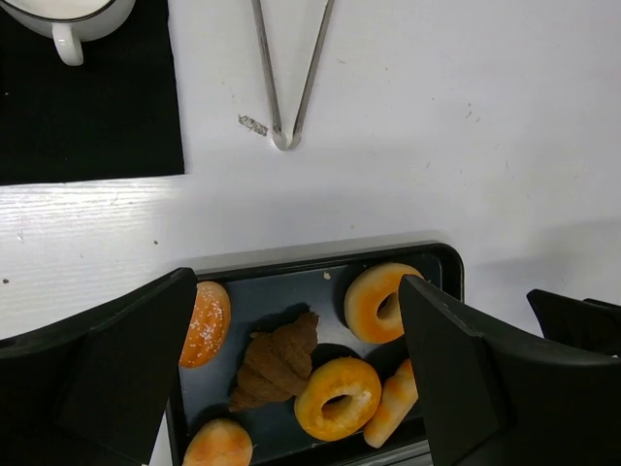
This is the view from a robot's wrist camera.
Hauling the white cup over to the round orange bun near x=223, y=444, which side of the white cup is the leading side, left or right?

right

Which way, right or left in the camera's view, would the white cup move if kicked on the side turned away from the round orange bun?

right

